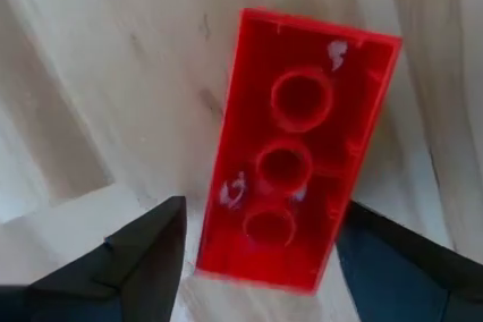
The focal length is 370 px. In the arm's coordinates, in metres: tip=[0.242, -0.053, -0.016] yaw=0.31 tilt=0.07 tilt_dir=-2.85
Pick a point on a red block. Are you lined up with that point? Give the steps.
Red block: at (298, 200)
Spot straight below the gripper: (266, 215)
Offset right in the image ≈ 0.007 m
Offset up in the image ≈ 0.016 m
Image right, in the arm's axes = (cos(yaw), sin(yaw)) = (cos(0.31), sin(0.31)) = (0.952, 0.305)
Image up, in the arm's axes = (-sin(yaw), cos(yaw)) = (-0.305, 0.952)
Move = offset right × image right + offset up × image up = 0.007 × (0.952, 0.305) + 0.016 × (-0.305, 0.952) = (0.002, 0.017) m
New position = tip + move = (0.242, -0.053) + (0.002, 0.017) = (0.244, -0.036) m
Length of the move = √(0.002² + 0.017²) = 0.017 m
Lined up (within 0.02 m)? 0.017 < 0.02, so yes
